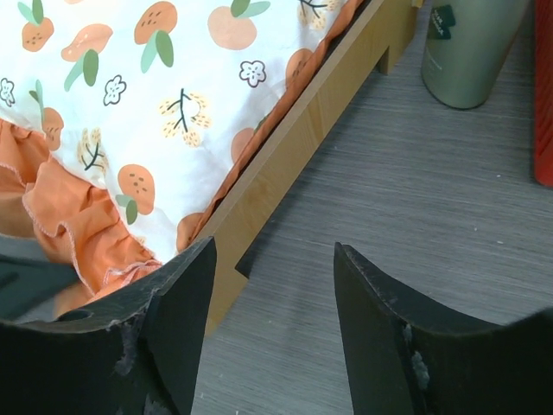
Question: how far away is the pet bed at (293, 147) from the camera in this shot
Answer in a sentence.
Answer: The pet bed at (293, 147) has a depth from the camera of 29.7cm.

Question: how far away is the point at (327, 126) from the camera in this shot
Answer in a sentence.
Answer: The point at (327, 126) has a depth from the camera of 33.5cm.

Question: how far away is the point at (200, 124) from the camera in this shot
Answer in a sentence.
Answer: The point at (200, 124) has a depth from the camera of 26.0cm.

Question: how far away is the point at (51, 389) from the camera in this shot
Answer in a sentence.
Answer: The point at (51, 389) has a depth from the camera of 5.0cm.

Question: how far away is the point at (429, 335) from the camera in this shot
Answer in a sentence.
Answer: The point at (429, 335) has a depth from the camera of 5.6cm.

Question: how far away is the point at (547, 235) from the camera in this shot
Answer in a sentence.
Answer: The point at (547, 235) has a depth from the camera of 31.1cm.

